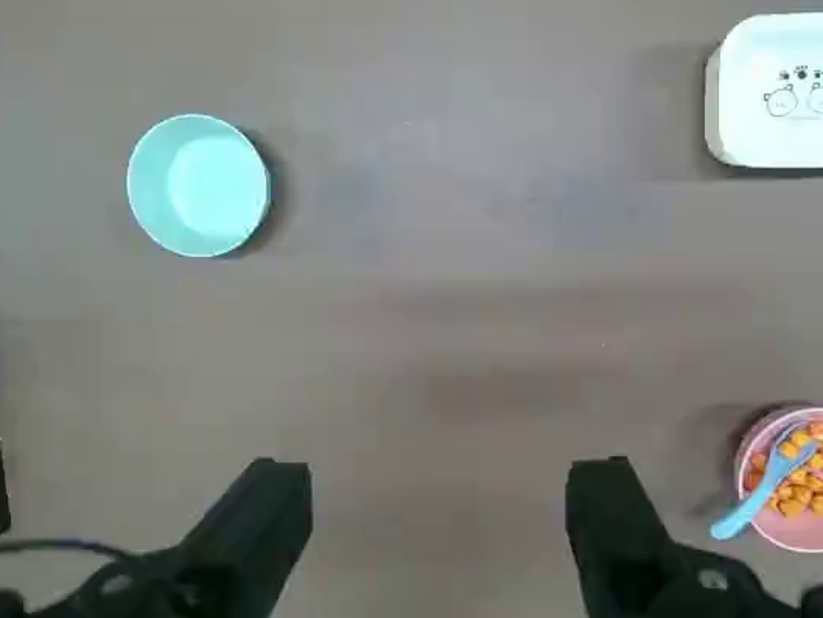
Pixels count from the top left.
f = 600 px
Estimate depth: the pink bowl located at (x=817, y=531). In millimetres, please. about 548 millimetres
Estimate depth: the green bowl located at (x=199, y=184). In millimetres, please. about 545 millimetres
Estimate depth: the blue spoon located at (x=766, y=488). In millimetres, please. about 537 millimetres
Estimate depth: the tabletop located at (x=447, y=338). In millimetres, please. about 568 millimetres
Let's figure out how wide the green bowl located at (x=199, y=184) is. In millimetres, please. about 124 millimetres
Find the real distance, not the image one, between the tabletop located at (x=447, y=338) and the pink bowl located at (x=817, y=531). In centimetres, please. about 38.4 centimetres
